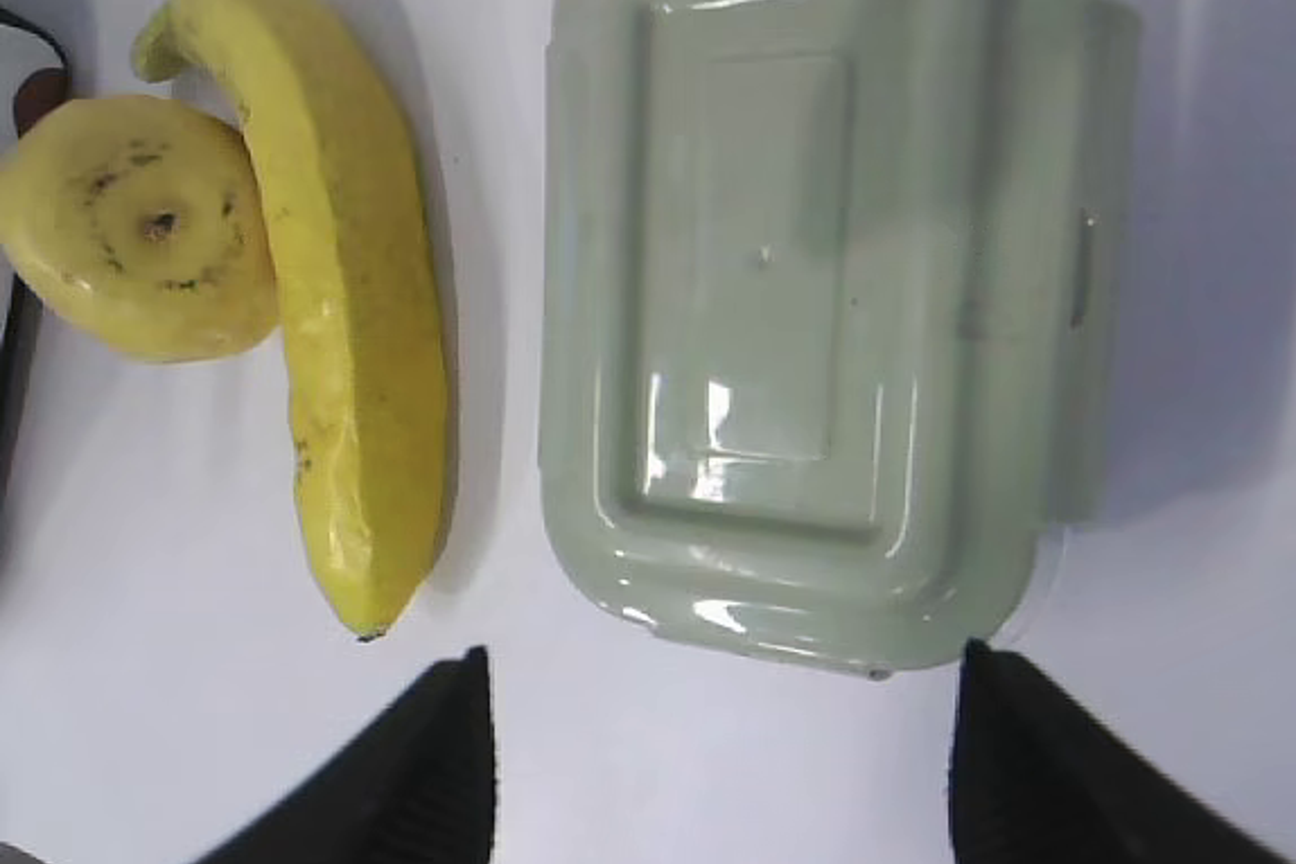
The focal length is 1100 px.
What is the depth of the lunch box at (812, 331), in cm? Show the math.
Physical size: about 10.6 cm
Edges: (544, 326), (1111, 337)
Size in pixels = sqrt((1111 - 544)^2 + (337 - 326)^2) = 567 px
Distance from the camera = focal length * physical size / size in pixels = 1100 * 10.6 / 567 = 20.6 cm
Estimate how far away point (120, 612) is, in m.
0.382
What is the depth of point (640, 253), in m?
0.205
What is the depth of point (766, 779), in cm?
27.6
